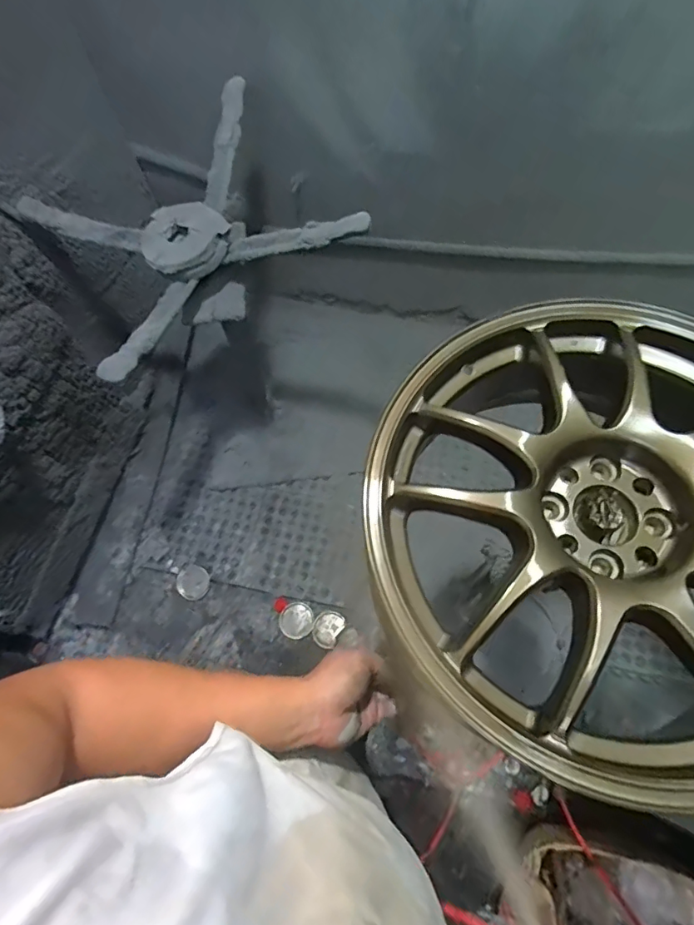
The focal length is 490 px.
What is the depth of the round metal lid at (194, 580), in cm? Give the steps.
Opposite edges: (192, 564), (192, 601)
Real size ≈ 11.0 cm
Size in the image = 601 - 564 = 37 px
Depth = focal length × real size / size in the image = 490 × 11.0 / 37 = 145.7 cm
